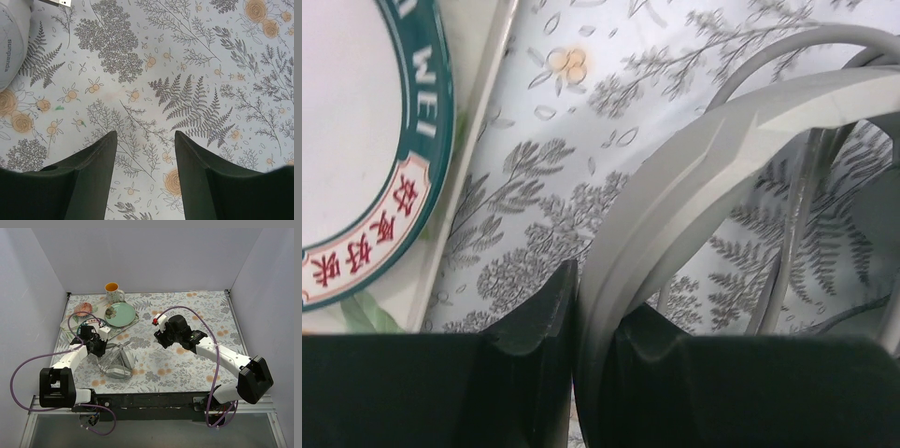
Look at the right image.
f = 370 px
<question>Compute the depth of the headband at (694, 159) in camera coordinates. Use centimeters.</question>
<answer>8.6 centimeters</answer>
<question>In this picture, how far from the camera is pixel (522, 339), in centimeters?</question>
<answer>7.2 centimeters</answer>
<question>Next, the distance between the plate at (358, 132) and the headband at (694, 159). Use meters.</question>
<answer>0.141 meters</answer>
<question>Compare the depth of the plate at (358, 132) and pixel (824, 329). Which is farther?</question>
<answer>pixel (824, 329)</answer>
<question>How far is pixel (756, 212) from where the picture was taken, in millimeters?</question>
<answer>178 millimeters</answer>
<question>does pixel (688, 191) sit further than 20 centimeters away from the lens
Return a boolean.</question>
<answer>false</answer>
